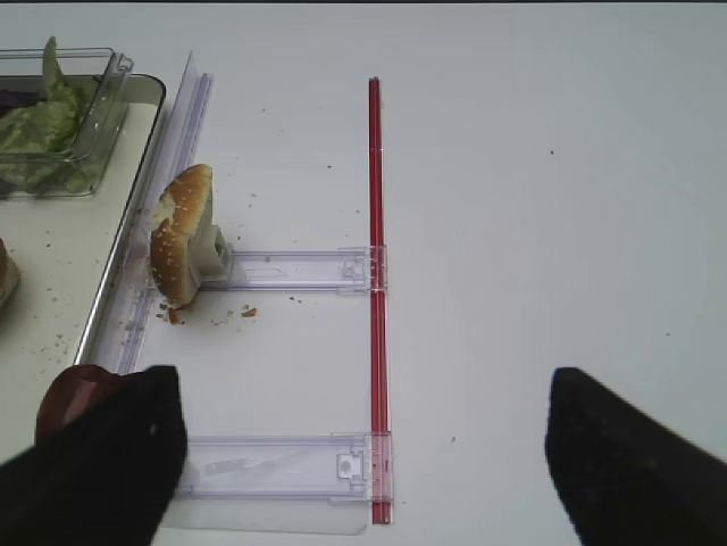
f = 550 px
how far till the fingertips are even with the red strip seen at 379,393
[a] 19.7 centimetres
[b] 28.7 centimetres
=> [a] 19.7 centimetres
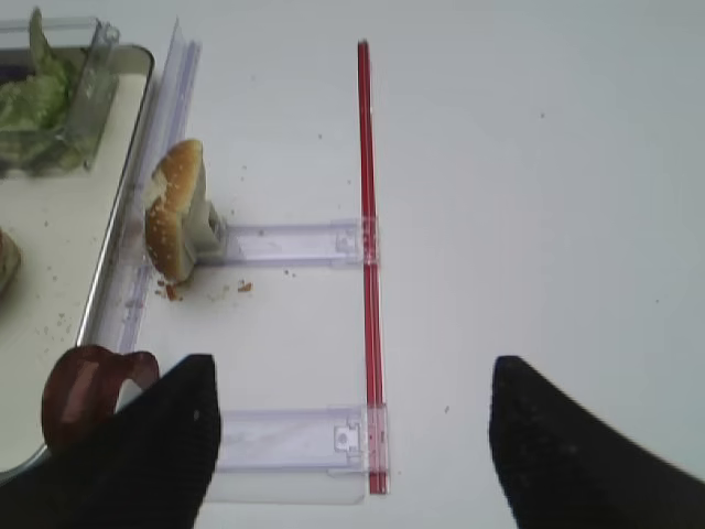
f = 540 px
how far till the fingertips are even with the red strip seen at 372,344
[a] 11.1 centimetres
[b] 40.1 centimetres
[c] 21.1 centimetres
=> [c] 21.1 centimetres
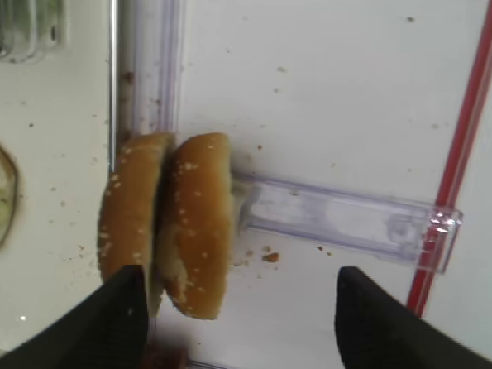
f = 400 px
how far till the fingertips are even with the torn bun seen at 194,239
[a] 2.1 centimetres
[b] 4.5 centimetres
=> [b] 4.5 centimetres
